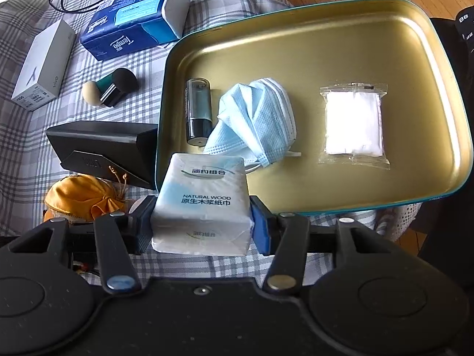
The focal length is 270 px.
Prompt: Hooking the black case at (85,146) and towing it rightward across the picture would take it which way, toward the centre or away from the centre?
Response: toward the centre

Prompt: Which side should I shove the black case at (85,146) from, right or left, so it slides out of the frame across the more distant side edge?
Response: left

